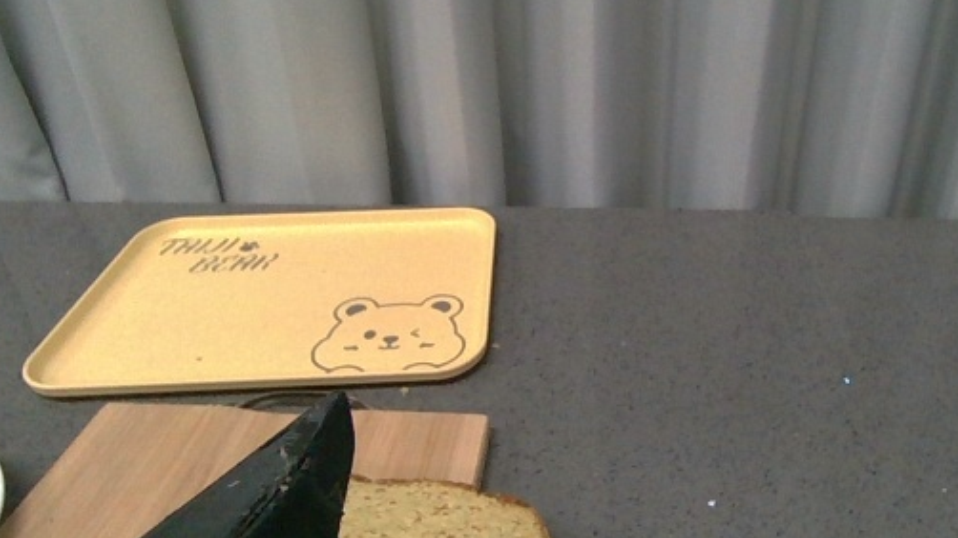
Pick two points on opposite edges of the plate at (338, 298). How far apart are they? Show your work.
Real span: about 31.3 cm
Opposite edges: (70, 309), (488, 293)
Apparent span = sqrt((488 - 70)^2 + (309 - 293)^2) = 418 px
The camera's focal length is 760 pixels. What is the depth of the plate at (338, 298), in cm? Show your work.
Distance from the camera = focal length * real span / apparent span = 760 * 31.3 / 418 = 56.9 cm
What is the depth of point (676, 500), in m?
0.422
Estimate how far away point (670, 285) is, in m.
0.614
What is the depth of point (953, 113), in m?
0.695
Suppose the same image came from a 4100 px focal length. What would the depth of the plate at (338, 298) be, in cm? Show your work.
Distance from the camera = focal length * real span / apparent span = 4100 * 31.3 / 418 = 307.0 cm
